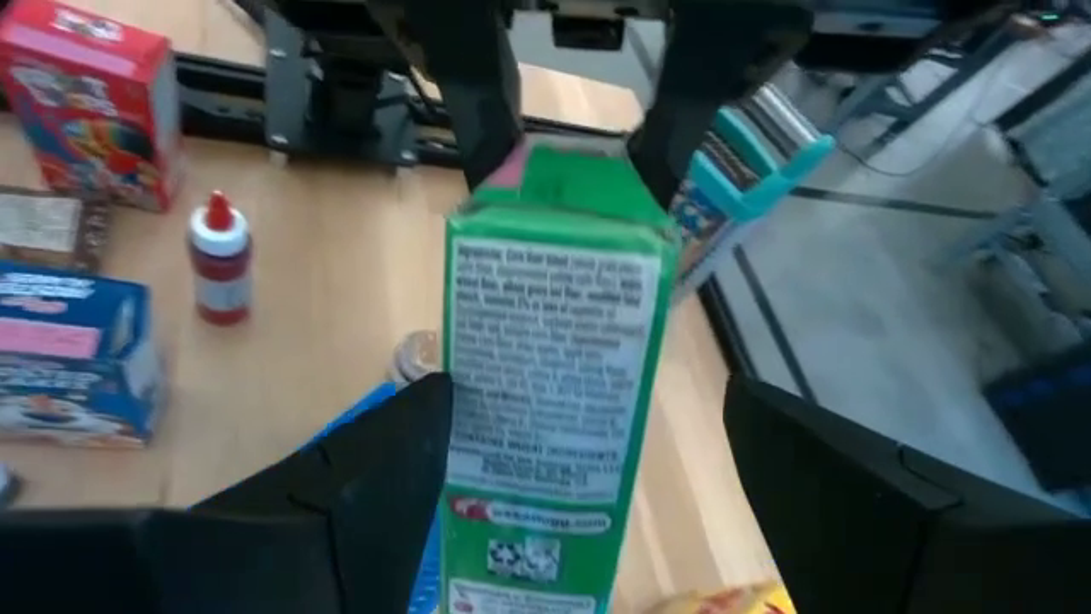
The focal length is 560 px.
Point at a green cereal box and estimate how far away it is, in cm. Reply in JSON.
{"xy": [563, 241], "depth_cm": 9.6}
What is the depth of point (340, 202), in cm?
47.4
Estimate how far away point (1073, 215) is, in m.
2.37
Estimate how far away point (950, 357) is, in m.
2.39
